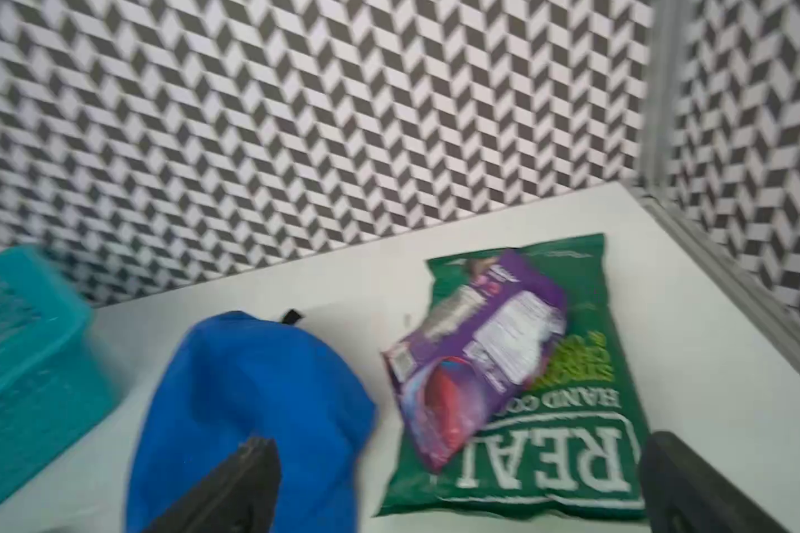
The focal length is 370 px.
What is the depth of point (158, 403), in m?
0.303
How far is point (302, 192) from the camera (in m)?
0.524
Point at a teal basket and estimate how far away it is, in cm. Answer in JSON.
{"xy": [33, 379], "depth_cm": 34.3}
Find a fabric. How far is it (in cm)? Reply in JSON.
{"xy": [252, 379], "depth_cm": 29.6}
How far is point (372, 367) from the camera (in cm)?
36.7
